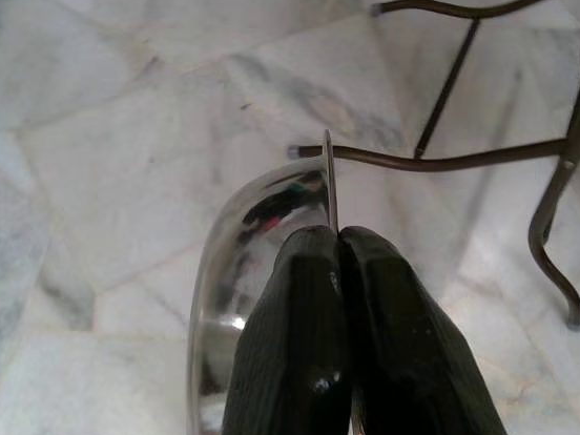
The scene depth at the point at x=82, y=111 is 81 centimeters.
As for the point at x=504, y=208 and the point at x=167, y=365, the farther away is the point at x=504, y=208.
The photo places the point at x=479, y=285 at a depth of 80 centimeters.
